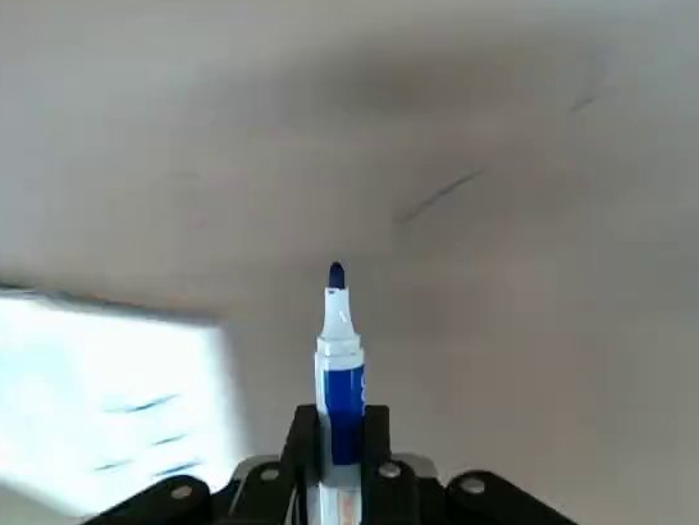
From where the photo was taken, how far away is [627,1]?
16.5 cm

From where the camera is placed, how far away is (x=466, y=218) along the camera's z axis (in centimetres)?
22.0

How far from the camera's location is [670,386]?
0.730 ft

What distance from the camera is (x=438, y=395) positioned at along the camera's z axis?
270 mm

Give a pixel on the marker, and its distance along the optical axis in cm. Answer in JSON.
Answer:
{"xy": [336, 365], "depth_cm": 14.1}

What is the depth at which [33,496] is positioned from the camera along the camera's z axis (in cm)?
49.2

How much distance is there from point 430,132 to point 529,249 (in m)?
0.067

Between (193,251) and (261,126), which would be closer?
(261,126)

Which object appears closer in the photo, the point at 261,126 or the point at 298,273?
the point at 261,126

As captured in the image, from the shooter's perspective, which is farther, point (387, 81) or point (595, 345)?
point (595, 345)

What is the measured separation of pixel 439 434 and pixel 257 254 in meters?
0.145

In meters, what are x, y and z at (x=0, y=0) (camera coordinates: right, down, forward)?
(-0.174, -0.131, 0.252)

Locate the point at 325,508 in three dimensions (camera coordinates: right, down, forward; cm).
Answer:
(-0.7, 7.0, 14.3)

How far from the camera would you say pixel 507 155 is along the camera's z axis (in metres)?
0.202

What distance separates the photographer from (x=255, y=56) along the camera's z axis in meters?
0.220

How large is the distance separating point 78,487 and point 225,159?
0.348m

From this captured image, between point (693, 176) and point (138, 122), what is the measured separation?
25.3 cm

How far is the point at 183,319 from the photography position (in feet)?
0.998
